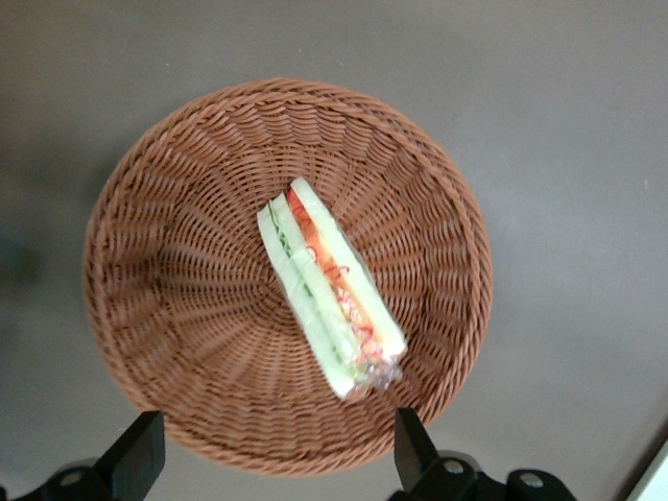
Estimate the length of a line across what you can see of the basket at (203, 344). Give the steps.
True size ≈ 29.2 cm
Edges: (124, 393), (450, 161)
Size in pixels = sqrt((450 - 124)^2 + (393 - 161)^2) = 400 px
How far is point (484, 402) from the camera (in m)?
0.370
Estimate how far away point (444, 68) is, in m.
0.318
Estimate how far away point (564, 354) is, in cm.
36.4
